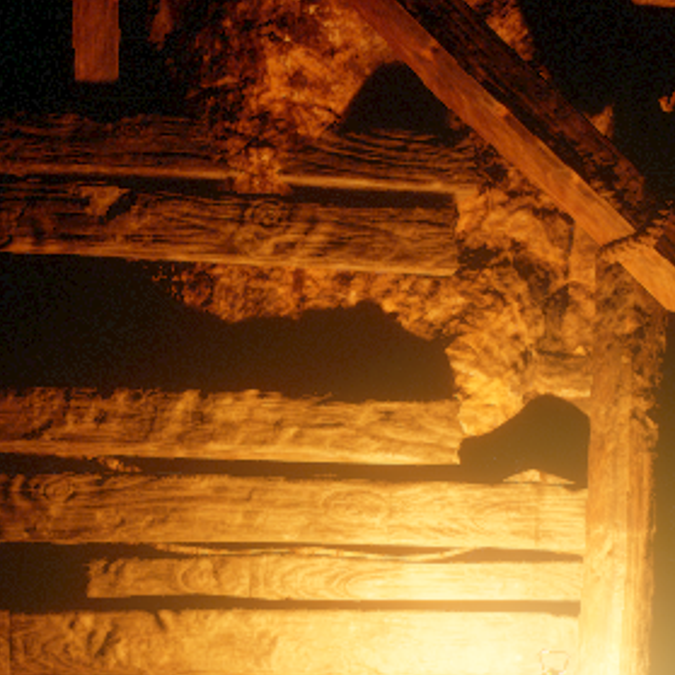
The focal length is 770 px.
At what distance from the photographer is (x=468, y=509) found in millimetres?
2958

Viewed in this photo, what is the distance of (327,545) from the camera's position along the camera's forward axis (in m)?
3.09

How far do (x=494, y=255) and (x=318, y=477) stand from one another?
3.45 ft

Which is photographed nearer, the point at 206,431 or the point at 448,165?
the point at 206,431

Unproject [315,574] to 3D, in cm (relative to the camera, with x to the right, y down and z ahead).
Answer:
(-8, 87, 277)

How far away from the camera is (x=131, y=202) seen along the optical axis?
2770 millimetres

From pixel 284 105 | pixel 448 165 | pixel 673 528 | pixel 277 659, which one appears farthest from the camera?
pixel 673 528

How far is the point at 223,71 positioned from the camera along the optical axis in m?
2.86

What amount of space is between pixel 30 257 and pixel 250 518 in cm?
132

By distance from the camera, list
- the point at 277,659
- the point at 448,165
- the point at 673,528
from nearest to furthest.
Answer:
1. the point at 277,659
2. the point at 448,165
3. the point at 673,528

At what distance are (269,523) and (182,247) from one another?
1041 millimetres

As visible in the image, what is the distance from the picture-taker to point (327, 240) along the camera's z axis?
295 cm

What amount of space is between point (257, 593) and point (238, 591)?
7 centimetres

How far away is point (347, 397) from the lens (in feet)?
9.50

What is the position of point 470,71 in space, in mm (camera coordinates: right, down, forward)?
(378, -800, 2702)

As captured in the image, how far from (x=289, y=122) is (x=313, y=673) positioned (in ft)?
6.52

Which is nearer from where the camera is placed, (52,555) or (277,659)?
(277,659)

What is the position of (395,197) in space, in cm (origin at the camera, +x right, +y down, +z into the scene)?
(18, -50, 309)

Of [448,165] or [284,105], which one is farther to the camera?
[448,165]

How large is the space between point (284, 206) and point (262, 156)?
0.19m

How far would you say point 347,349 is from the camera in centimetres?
310

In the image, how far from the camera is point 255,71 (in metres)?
2.84

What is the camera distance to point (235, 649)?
2.64 m
